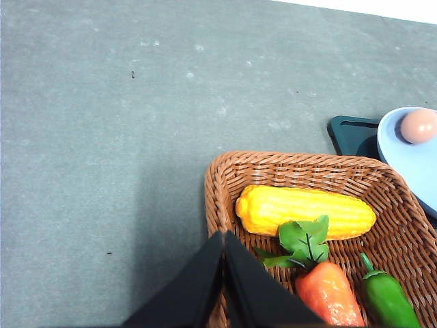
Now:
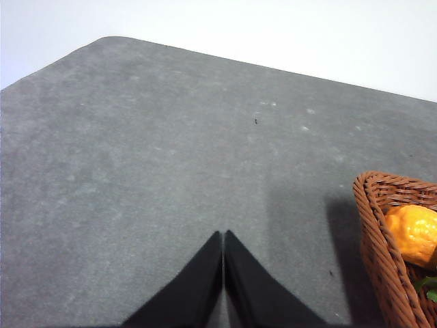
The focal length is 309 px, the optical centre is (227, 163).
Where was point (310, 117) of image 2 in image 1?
[197, 56]
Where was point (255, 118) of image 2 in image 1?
[131, 70]
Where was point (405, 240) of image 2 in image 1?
[252, 223]
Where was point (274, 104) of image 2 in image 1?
[156, 43]
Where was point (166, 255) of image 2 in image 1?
[21, 282]
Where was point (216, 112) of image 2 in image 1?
[83, 69]
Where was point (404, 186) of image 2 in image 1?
[260, 163]
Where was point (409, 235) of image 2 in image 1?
[254, 219]
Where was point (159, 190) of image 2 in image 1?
[10, 201]
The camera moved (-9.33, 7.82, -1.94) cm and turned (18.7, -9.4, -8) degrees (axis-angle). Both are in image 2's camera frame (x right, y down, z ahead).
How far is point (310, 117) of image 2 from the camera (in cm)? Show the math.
In image 1: (197, 56)
Lens distortion: small
Without the rotation = (197, 56) rotated by (-18.7, 9.4, 8) degrees = (256, 161)
Parallax in x = 256 - 310 = -54 px
Pixels from centre = 256 - 227 = 29 px
Depth = (focal length * move right - pixels from centre * move ahead) / parallax = (309 * (-9.33) - 29 * (-1.94)) / (-54) = (-2882.97 - (-56.26)) / (-54) = -2826.71 / (-54) = 52.3 cm
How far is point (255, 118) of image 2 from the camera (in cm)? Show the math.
In image 1: (131, 70)
Lens distortion: small
Without the rotation = (131, 70) rotated by (-18.7, 9.4, 8) degrees = (194, 167)
Parallax in x = 194 - 255 = -61 px
Pixels from centre = 194 - 227 = -33 px
Depth = (focal length * move right - pixels from centre * move ahead) / parallax = (309 * (-9.33) - (-33) * (-1.94)) / (-61) = (-2882.97 - 64.02) / (-61) = -2946.99 / (-61) = 48.3 cm
